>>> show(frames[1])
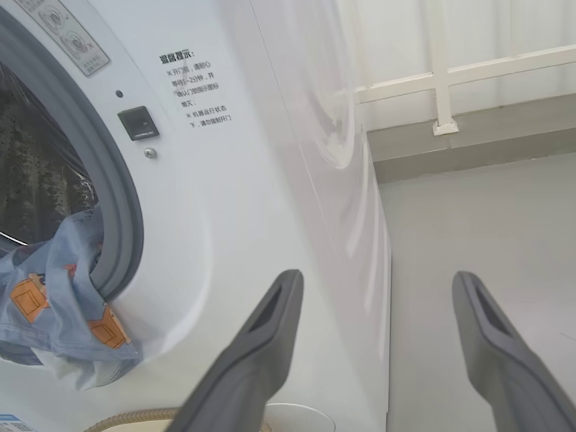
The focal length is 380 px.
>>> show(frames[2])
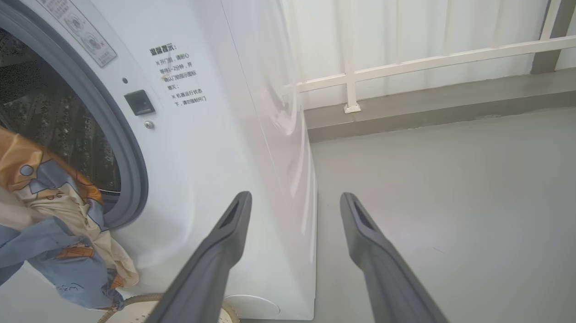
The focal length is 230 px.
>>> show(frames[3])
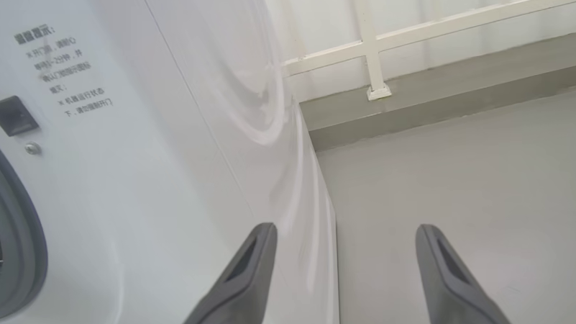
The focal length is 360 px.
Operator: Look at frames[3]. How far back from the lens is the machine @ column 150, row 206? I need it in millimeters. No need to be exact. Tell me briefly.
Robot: 249 millimeters or so.
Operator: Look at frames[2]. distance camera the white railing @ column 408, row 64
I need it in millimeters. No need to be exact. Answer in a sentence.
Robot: It's 1020 millimeters away.
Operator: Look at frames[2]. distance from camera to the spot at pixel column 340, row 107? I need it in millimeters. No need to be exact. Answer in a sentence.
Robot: It's about 1211 millimeters away.
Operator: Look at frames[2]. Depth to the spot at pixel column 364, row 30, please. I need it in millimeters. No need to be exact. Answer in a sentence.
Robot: The spot at pixel column 364, row 30 sits about 1005 millimeters away.
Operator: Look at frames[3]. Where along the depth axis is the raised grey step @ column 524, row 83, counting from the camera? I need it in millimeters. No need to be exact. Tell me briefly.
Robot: About 955 millimeters from the camera.
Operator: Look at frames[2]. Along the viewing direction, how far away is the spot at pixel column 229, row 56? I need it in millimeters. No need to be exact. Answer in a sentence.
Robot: That's 202 millimeters.
